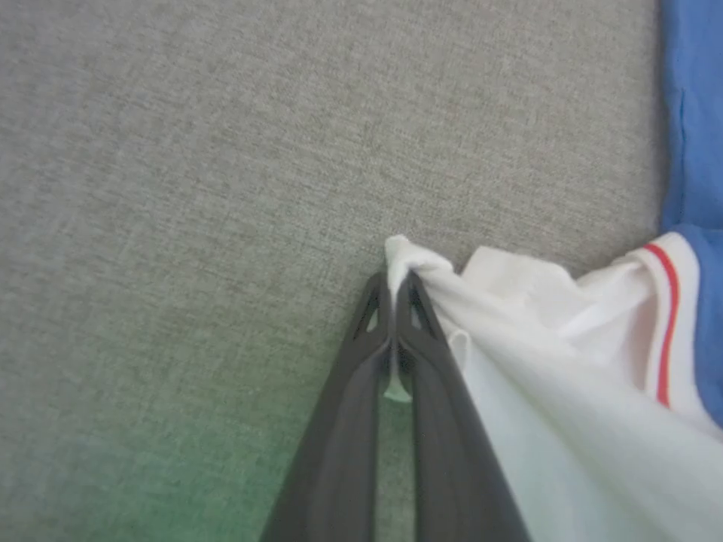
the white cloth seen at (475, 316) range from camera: 0.095 metres.
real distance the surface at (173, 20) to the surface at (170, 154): 0.045 metres.
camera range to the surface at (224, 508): 0.088 metres.
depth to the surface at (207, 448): 0.089 metres.
